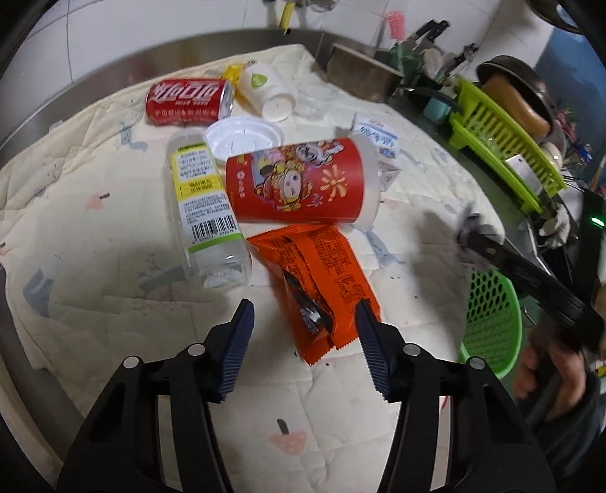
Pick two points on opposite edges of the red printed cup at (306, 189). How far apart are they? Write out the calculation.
True size ≈ 6.5 cm
Edge pixels: (298, 143), (312, 223)
Size in the image = √((312 - 298)² + (223 - 143)²) = 81 px
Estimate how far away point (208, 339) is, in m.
0.082
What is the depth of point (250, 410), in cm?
12.6
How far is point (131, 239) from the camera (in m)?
0.164
